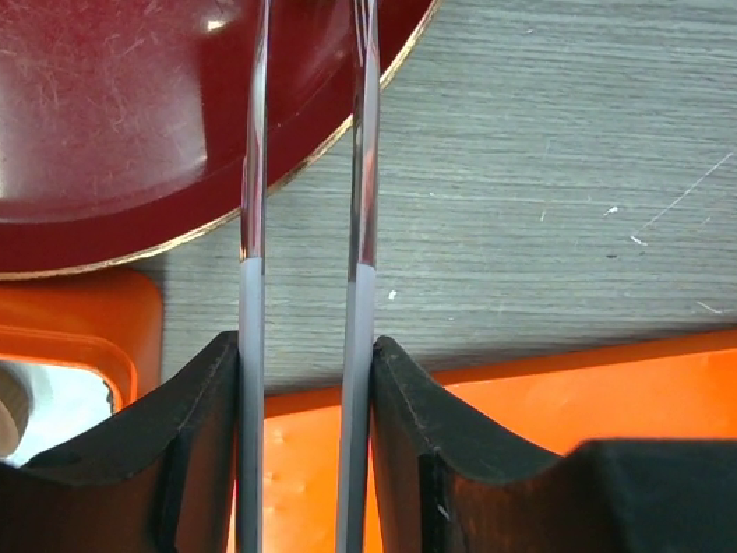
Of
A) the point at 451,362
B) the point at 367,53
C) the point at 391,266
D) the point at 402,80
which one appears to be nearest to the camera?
the point at 367,53

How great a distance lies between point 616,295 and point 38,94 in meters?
0.22

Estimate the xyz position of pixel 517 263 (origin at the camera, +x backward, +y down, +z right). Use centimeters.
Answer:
(-23.6, -0.5, 5.6)

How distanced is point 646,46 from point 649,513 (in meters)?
0.21

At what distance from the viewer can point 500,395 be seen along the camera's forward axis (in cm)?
26.1

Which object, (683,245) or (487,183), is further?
(683,245)

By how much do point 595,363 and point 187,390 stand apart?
7.49 inches

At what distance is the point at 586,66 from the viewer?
0.683 feet

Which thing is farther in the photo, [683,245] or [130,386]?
[683,245]

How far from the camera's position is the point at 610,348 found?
257 millimetres

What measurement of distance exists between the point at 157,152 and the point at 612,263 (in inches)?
6.86

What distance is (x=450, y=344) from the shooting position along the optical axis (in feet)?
0.81

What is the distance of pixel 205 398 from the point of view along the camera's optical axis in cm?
10.0

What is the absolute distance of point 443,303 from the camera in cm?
23.9

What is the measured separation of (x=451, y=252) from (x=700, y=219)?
0.10m

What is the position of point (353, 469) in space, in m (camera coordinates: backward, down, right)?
(-0.127, 0.041, -0.003)

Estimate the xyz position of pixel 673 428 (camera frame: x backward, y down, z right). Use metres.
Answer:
(-0.281, 0.068, 0.135)

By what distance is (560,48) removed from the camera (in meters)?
0.20

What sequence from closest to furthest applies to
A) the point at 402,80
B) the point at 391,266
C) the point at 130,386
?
the point at 130,386, the point at 402,80, the point at 391,266

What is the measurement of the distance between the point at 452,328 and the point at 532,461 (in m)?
0.17

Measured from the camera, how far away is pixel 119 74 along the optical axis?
0.18 m

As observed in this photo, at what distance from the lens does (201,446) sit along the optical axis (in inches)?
3.67

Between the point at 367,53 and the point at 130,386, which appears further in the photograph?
the point at 130,386
